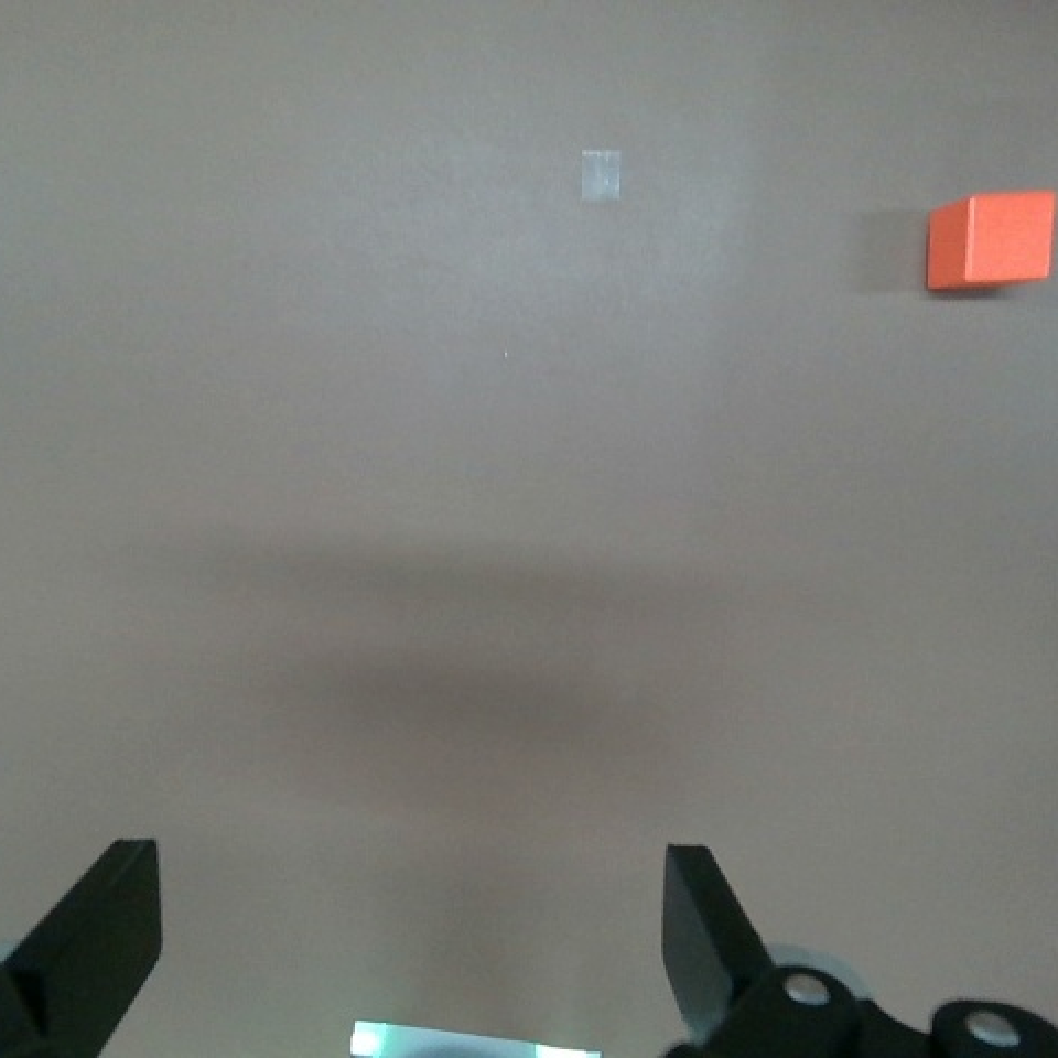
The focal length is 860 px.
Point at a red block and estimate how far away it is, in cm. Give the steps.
Pixel: (988, 241)
Endpoints: (989, 192), (994, 285)
Span in the image = √((994 - 989)² + (285 - 192)²) = 93 px
Physical span ≈ 5.4 cm
Distance from the camera = focal length · physical span / span in the image = 860 · 5.4 / 93 = 49.9 cm
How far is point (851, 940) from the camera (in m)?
0.64
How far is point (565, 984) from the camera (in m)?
0.65
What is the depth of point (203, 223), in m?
0.55
